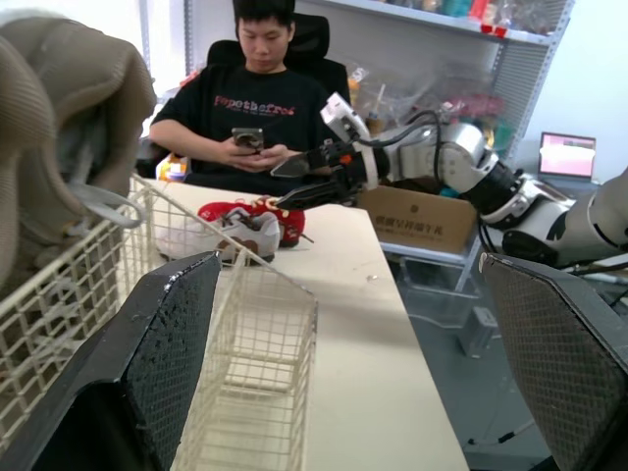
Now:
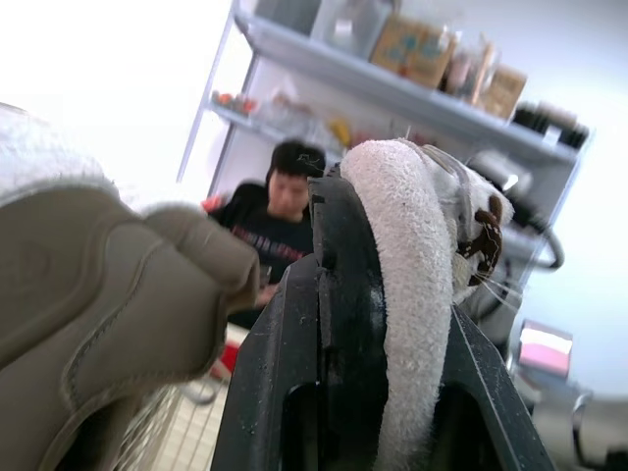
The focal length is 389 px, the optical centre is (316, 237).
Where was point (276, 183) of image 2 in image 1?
[245, 34]
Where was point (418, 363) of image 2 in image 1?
moved
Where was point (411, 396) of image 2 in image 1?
out of view
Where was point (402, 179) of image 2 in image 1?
out of view
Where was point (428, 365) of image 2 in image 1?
moved
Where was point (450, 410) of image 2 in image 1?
on the gripper
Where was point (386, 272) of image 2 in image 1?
out of view
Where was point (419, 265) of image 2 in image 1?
moved
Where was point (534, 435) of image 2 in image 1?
on the gripper
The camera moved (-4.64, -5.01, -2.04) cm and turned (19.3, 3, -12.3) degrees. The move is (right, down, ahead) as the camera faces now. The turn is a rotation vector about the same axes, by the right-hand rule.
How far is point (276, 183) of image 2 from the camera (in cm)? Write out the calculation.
In image 1: (245, 34)
Lens distortion: small
Without the rotation = (245, 34) rotated by (-19.3, -3, 12.3) degrees = (260, 168)
Disparity in x = 260 - 276 = -16 px
Pixels from centre = 260 - 316 = -56 px
Depth = (focal length · move right - pixels from centre · move ahead) / disparity = (389 · (-4.64) - (-56) · (-2.04)) / (-16) = (-1804.96 - 114.24) / (-16) = -1919.2 / (-16) = 120.0 cm
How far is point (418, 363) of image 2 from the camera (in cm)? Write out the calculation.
In image 1: it moved, so can't triangulate
Estimated depth ≈ 5.7 cm
